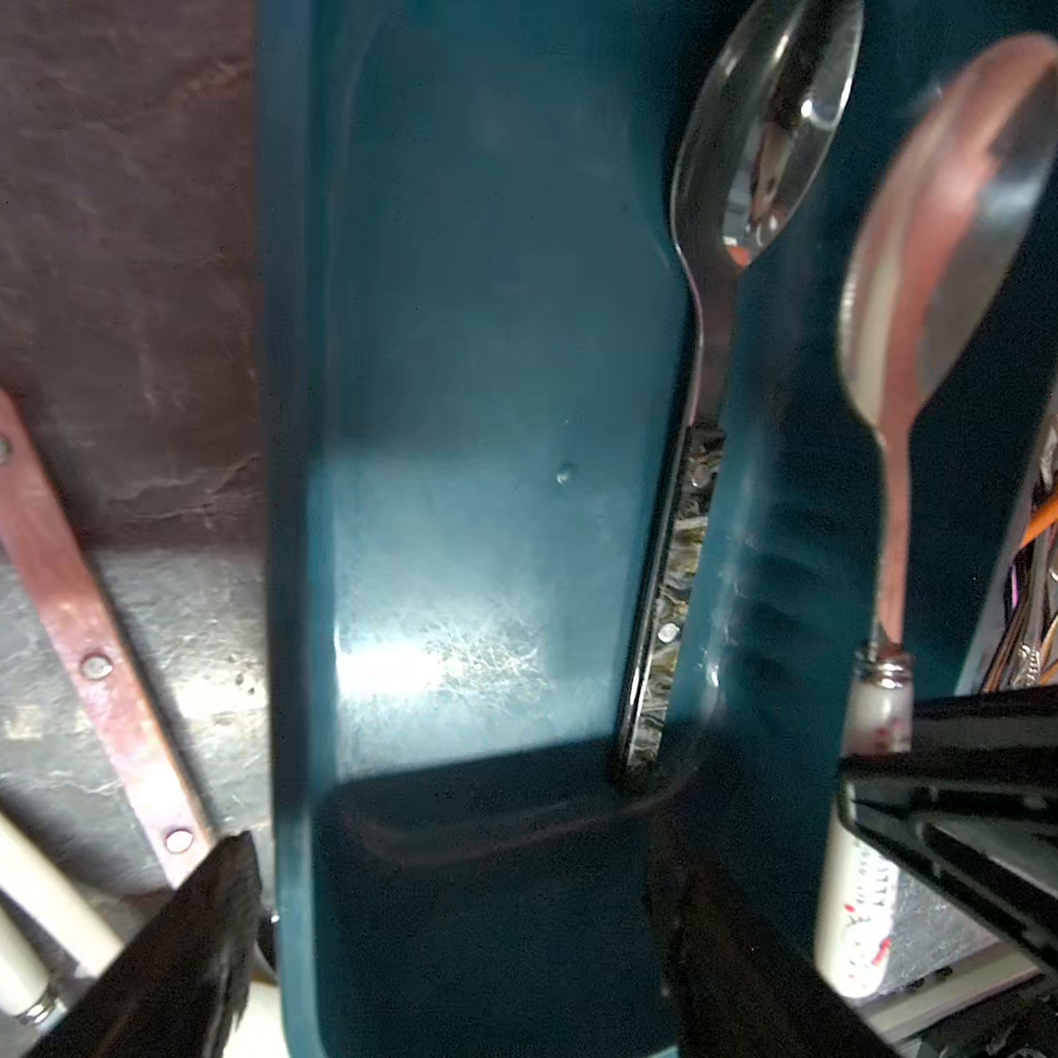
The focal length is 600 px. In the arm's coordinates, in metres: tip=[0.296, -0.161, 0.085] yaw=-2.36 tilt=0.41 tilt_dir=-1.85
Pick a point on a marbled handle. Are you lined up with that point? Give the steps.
Marbled handle: pixel (670, 586)
Going straight down, the gripper lands at: (364, 659)
Gap right in the picture ≈ 0.089 m
Gap up in the picture ≈ 0.010 m
Picture right, in the arm's axes = (cos(yaw), sin(yaw)) = (cos(-2.36), sin(-2.36)) = (-0.710, -0.704)
Picture up, in the arm's axes = (-sin(yaw), cos(yaw)) = (0.704, -0.710)
Move = gap right × picture right + gap up × picture up = 0.089 × (-0.710, -0.704) + 0.010 × (0.704, -0.710) = (-0.056, -0.070) m
Goal = tip + move = (0.296, -0.161) + (-0.056, -0.070) = (0.240, -0.231) m
Distance to move = √((-0.056)² + (-0.070)²) = 0.090 m
Lined up (within 0.02 m)? 0.090 ≥ 0.02, so no
